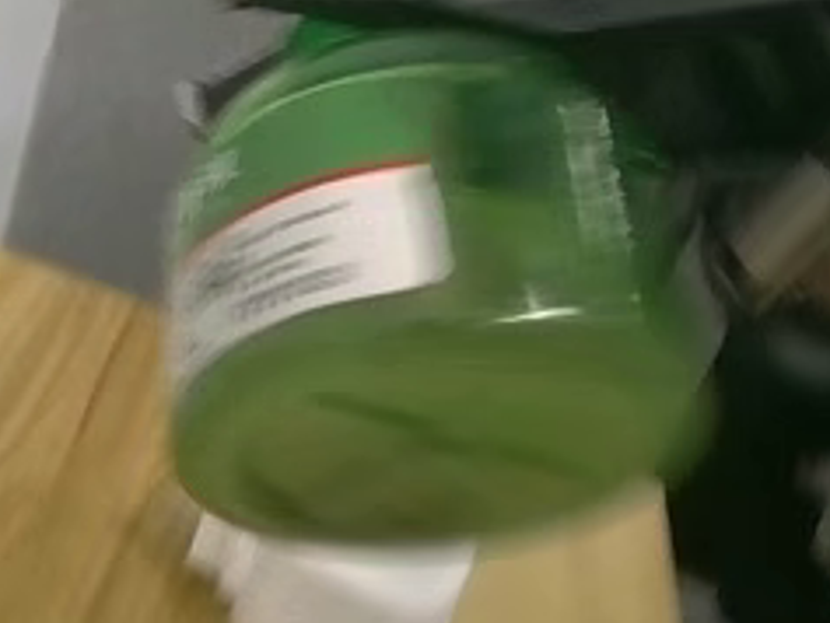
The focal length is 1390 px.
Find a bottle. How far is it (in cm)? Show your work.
Location: (439, 337)
Edge pixels: (169, 281), (674, 281)
Size in the image = 674 − 169 = 505 px
Physical size ≈ 4.4 cm
Depth = focal length × physical size ÷ size in the image = 1390 × 4.4 ÷ 505 = 12.1 cm
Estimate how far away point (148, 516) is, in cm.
41.3
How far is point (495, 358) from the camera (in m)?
0.11
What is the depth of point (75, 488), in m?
0.41
